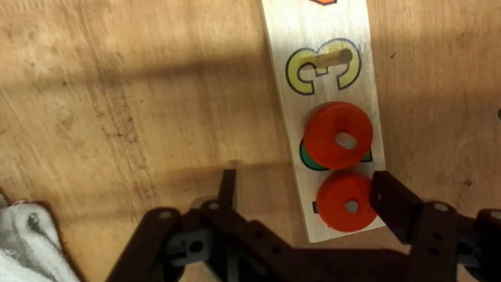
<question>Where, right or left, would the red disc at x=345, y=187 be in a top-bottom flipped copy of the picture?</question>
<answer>Right</answer>
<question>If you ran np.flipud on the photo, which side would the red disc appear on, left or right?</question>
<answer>Right</answer>
